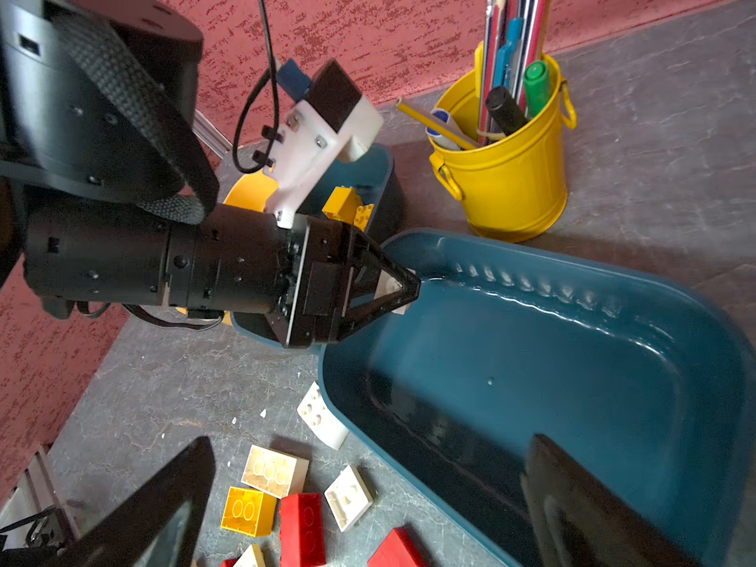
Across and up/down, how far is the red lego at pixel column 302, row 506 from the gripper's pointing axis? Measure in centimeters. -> left by 5.1 and down by 19.8
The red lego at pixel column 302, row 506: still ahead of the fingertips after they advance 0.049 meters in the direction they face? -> Yes
